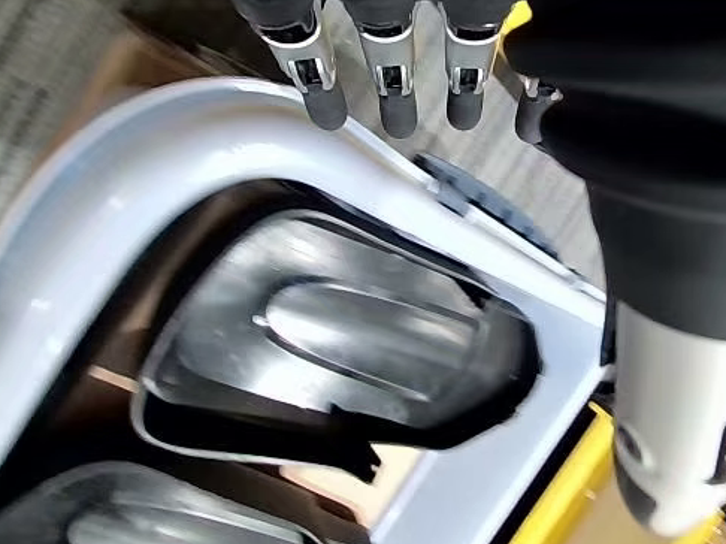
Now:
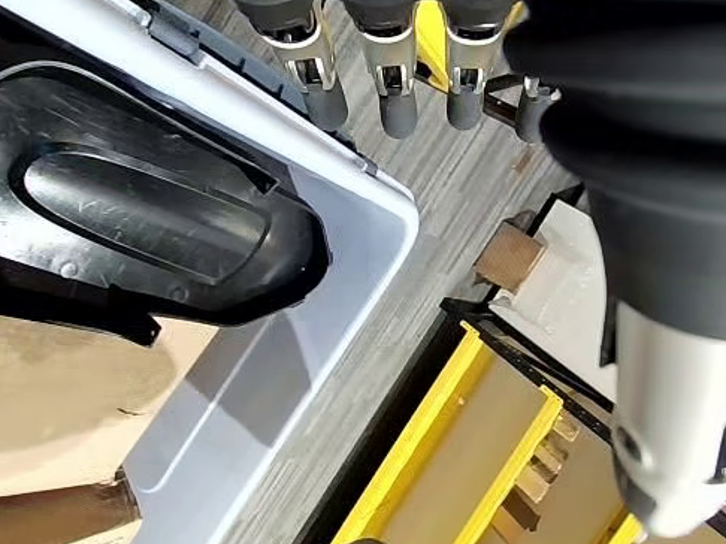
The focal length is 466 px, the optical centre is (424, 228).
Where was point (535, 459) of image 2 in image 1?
out of view
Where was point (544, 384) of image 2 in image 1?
hidden
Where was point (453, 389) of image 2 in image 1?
[583, 482]
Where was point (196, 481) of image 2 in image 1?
out of view
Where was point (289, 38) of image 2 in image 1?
on the gripper
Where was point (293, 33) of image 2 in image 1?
on the gripper
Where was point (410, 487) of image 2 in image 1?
out of view
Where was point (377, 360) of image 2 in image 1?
hidden
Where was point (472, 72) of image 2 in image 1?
on the gripper
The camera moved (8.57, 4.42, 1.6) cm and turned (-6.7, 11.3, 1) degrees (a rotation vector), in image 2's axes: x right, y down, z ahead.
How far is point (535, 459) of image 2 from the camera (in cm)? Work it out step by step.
Same point in image 1: out of view, so can't triangulate
Estimated depth: about 119.0 cm
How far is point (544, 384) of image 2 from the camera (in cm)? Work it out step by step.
Same point in image 1: hidden, so can't triangulate
Estimated depth: about 120.6 cm
